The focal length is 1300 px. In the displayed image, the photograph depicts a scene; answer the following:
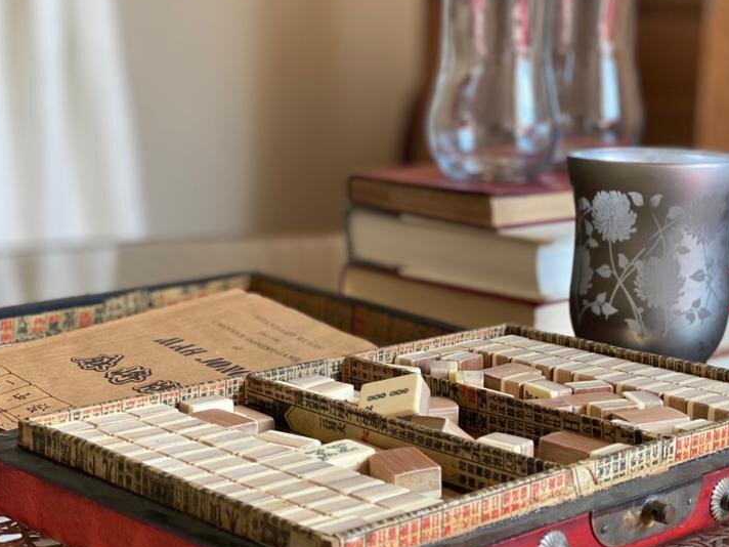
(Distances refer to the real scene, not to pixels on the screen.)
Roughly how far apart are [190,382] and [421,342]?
117mm

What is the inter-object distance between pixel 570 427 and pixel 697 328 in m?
0.19

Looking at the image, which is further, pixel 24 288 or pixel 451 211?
pixel 24 288

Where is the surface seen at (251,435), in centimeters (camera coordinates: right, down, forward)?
(-4, 6, 49)

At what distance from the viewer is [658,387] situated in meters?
0.55

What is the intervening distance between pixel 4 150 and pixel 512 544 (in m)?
1.73

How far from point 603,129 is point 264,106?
1.72 m

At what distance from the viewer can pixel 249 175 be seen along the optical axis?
107 inches

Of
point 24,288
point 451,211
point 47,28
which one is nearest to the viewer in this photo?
point 451,211

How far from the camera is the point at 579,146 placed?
41.2 inches

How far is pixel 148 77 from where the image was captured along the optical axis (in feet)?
8.10

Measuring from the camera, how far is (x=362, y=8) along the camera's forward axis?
285cm

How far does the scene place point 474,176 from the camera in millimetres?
940

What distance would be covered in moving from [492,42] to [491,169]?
90 mm

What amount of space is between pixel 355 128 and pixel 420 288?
2019mm

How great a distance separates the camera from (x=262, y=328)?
0.73m

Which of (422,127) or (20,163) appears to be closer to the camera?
(20,163)

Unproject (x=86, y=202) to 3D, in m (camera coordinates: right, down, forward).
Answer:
(-0.44, -0.11, 2.08)

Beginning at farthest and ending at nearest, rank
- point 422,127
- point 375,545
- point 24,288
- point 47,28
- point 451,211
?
point 422,127 → point 47,28 → point 24,288 → point 451,211 → point 375,545

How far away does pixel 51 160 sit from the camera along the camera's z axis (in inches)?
79.6

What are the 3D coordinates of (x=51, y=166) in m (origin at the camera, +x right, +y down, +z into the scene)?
(-0.48, -0.16, 2.03)

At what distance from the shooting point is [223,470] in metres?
0.45

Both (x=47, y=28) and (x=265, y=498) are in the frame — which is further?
(x=47, y=28)
